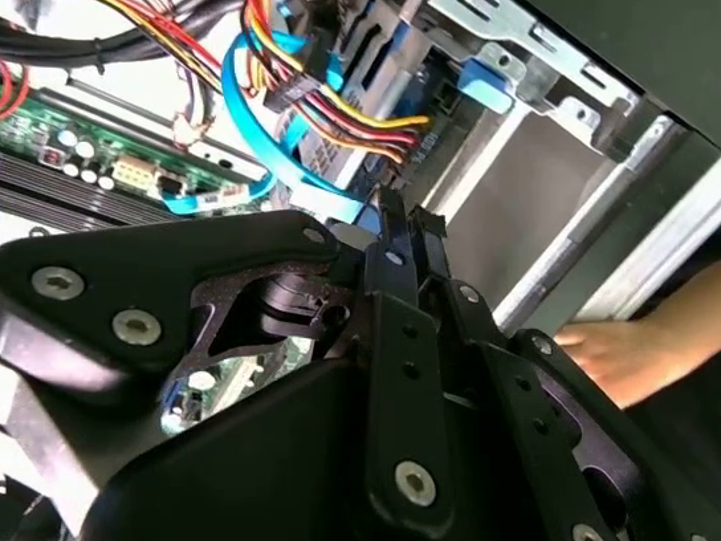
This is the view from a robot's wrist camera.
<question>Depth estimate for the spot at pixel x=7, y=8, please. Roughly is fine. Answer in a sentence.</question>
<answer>I'd estimate 208 mm.</answer>
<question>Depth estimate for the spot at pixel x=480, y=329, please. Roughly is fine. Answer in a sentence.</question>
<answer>I'd estimate 115 mm.</answer>
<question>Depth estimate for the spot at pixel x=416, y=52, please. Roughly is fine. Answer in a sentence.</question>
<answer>I'd estimate 170 mm.</answer>
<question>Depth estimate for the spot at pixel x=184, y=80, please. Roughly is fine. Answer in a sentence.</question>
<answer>I'd estimate 282 mm.</answer>
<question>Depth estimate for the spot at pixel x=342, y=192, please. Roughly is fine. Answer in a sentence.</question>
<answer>I'd estimate 150 mm.</answer>
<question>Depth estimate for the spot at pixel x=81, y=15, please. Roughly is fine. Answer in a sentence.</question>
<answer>I'd estimate 260 mm.</answer>
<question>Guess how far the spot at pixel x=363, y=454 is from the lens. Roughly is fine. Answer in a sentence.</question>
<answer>It's roughly 66 mm from the lens.</answer>
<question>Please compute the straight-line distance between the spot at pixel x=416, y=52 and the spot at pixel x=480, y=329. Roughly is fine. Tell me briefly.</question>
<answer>approx 101 mm</answer>
